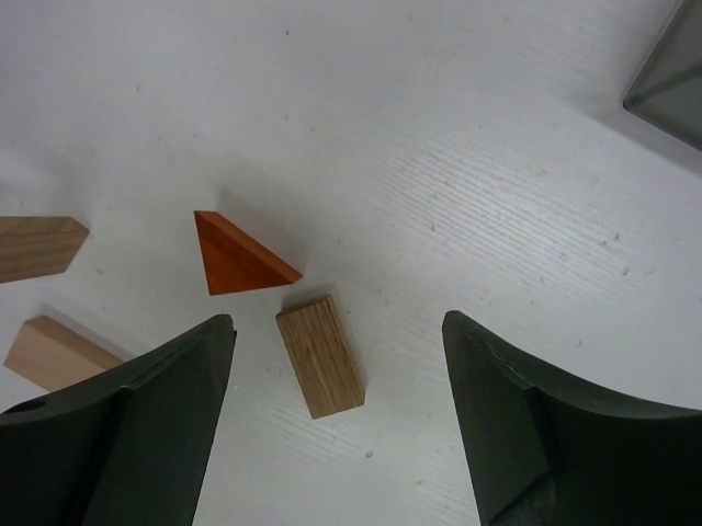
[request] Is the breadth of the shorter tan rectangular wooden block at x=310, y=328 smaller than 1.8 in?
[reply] Yes
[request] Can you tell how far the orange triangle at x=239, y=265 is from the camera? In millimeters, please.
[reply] The camera sees the orange triangle at x=239, y=265 at a depth of 205 mm.
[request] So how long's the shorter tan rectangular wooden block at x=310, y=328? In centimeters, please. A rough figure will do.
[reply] The longest side of the shorter tan rectangular wooden block at x=310, y=328 is approximately 6 cm.
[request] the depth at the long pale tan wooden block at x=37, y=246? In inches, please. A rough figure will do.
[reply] From the lens, the long pale tan wooden block at x=37, y=246 is about 8 in away.
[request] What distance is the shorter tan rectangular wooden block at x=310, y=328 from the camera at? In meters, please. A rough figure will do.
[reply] The z-distance from the camera to the shorter tan rectangular wooden block at x=310, y=328 is 0.22 m.
